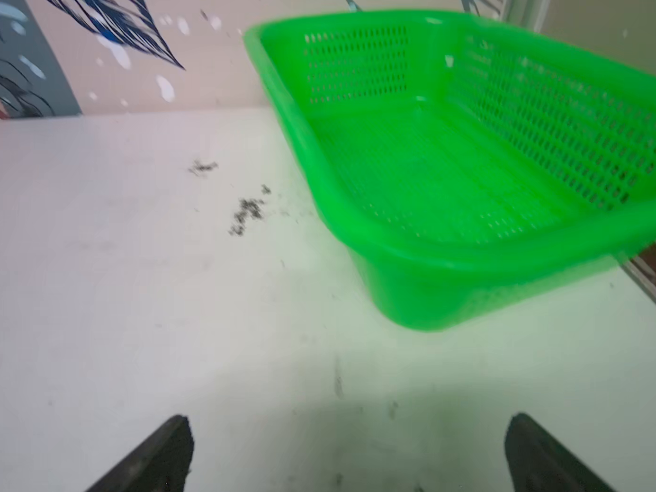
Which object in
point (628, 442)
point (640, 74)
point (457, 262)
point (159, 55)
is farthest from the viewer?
point (159, 55)

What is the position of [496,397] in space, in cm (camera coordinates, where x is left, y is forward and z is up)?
(-9.1, 16.5, -7.6)

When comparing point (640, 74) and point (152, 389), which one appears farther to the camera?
point (640, 74)

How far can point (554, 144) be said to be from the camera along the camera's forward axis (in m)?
0.26

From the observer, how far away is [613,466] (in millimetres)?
141

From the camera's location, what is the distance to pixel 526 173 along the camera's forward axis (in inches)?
11.26

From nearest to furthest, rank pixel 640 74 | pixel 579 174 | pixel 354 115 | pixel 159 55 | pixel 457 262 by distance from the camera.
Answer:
pixel 457 262, pixel 640 74, pixel 579 174, pixel 354 115, pixel 159 55

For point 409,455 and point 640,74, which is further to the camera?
point 640,74

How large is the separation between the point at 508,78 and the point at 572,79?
62 mm

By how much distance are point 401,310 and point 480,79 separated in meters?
0.27

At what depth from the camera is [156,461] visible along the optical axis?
80 millimetres

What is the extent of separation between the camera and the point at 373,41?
1.089 feet

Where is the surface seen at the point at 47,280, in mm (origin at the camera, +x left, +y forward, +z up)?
(197, 239, -23)

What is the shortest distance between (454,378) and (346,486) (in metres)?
0.08

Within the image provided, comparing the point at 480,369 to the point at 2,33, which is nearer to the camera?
the point at 480,369

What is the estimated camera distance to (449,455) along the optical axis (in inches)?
5.86

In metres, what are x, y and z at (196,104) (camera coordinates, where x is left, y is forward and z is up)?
(0.176, 0.447, 0.180)

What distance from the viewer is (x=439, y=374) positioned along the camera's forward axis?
0.576 ft

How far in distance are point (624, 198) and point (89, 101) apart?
1.915 feet

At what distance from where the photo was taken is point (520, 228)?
0.25 metres

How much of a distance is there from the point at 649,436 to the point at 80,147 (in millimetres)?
525

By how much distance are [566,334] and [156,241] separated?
29.8 centimetres

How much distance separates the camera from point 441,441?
0.15 metres
